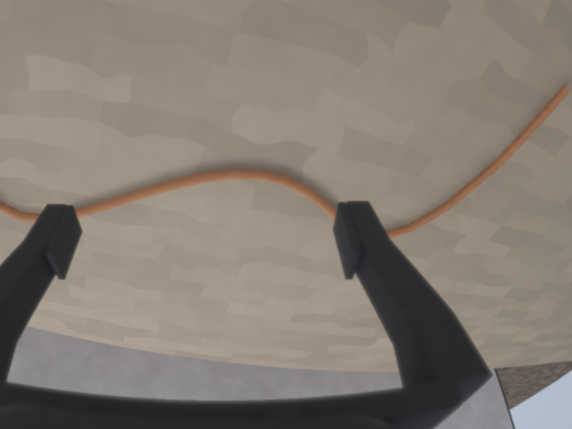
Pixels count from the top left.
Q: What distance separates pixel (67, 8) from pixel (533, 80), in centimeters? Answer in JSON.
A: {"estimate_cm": 23.0}
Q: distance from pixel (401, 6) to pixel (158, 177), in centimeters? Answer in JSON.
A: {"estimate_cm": 14.5}
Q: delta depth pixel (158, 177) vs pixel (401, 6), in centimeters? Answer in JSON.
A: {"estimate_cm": 5.0}
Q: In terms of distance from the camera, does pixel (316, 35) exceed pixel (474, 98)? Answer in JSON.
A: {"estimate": false}
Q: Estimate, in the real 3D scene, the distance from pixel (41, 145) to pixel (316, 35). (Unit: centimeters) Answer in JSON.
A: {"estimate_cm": 14.7}
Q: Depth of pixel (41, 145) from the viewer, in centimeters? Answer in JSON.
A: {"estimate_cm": 17.4}
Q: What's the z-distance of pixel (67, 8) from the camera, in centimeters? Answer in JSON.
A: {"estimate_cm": 13.0}
